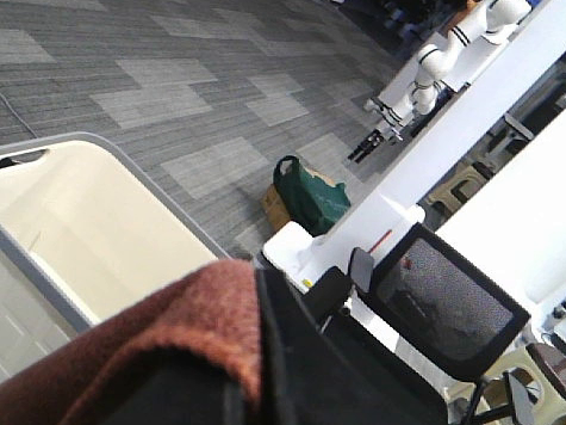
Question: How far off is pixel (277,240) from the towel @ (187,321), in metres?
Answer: 2.271 metres or so.

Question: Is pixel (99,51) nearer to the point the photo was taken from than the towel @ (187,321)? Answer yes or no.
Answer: No.

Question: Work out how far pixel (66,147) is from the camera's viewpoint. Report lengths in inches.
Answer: Around 29.3 inches.

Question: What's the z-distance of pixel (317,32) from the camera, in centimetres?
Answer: Its depth is about 704.9 centimetres.

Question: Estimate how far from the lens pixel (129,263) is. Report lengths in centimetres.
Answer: Close to 80.0 centimetres.

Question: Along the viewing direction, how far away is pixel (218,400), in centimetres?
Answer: I'd estimate 7.5 centimetres.

